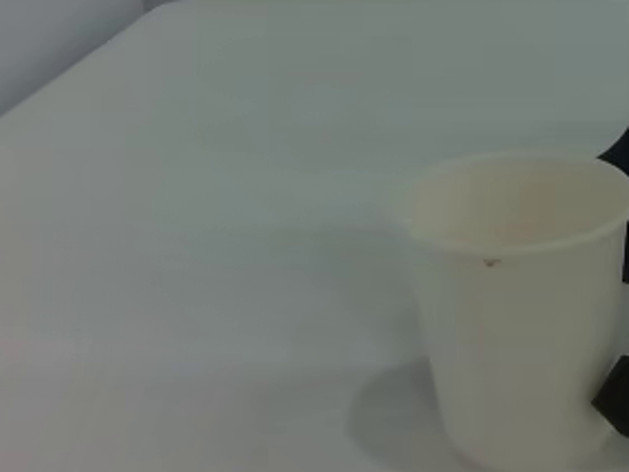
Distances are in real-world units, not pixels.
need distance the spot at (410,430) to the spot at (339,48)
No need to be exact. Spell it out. Sixteen inches
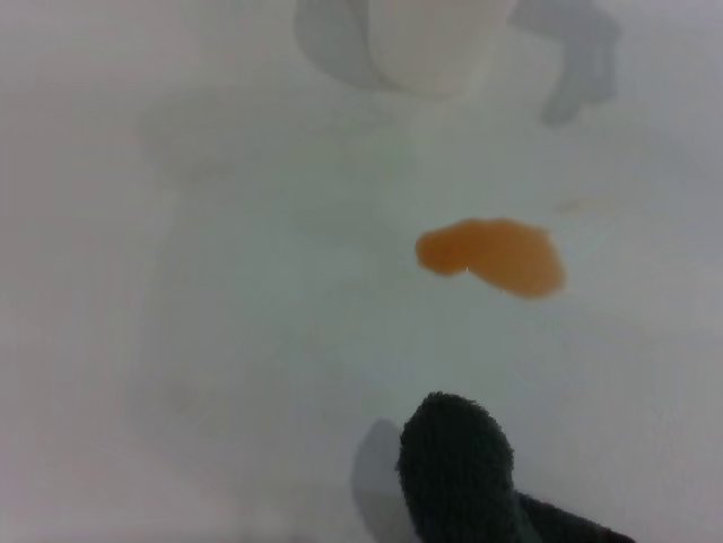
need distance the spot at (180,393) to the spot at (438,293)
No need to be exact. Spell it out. Four inches
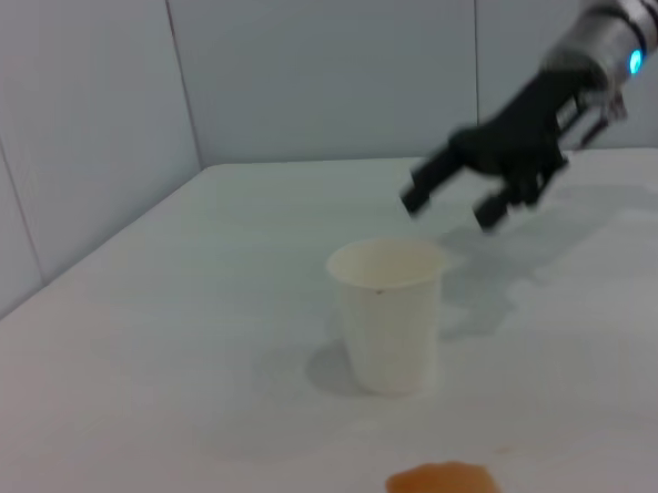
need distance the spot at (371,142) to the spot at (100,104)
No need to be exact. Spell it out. Fourteen inches
